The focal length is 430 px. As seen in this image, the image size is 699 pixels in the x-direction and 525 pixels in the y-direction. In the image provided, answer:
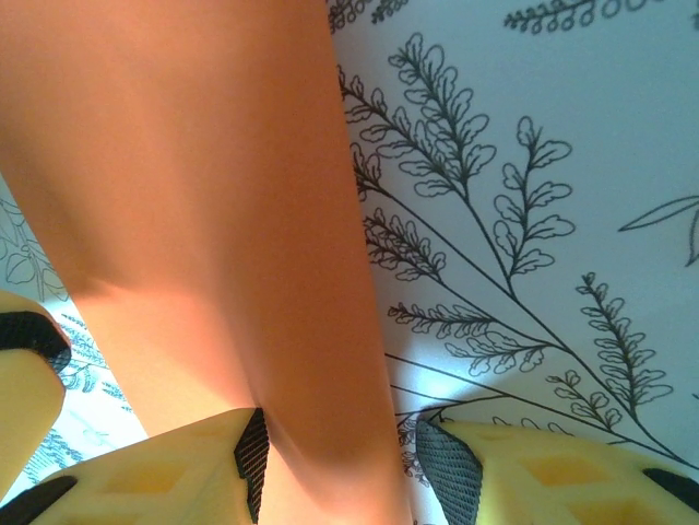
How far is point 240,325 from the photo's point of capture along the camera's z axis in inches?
3.31

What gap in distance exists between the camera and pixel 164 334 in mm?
101

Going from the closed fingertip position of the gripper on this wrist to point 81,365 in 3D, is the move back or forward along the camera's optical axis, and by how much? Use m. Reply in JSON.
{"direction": "forward", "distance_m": 0.036}

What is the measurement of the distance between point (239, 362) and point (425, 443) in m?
0.042

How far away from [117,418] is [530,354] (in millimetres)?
132

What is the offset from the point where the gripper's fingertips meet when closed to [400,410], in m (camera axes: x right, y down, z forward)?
(0.009, -0.005, -0.005)

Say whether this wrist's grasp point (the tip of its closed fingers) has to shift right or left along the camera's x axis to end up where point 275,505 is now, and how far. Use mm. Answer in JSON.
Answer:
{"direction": "left", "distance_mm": 22}

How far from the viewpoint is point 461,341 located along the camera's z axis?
7.4 centimetres

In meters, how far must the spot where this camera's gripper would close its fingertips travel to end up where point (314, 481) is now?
0.019

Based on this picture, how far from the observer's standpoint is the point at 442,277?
6.9cm

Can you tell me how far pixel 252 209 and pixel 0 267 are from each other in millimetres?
96

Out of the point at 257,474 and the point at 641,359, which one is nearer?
the point at 641,359

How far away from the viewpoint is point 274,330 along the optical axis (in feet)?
0.261

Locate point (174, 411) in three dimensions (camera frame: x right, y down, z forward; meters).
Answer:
(-0.050, 0.042, 0.118)

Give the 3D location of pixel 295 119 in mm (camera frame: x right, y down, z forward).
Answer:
(-8, -20, 60)

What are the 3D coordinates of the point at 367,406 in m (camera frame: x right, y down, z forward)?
(0.003, 0.029, 0.085)

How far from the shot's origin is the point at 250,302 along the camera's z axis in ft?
0.260

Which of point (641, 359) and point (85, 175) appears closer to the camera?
point (641, 359)

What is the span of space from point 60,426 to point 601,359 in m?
0.183

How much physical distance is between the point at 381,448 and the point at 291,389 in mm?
24

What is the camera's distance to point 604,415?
71 mm

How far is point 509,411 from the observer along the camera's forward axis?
0.255ft

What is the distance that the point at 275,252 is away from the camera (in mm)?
71

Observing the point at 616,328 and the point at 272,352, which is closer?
the point at 616,328

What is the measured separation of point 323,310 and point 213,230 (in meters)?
0.024
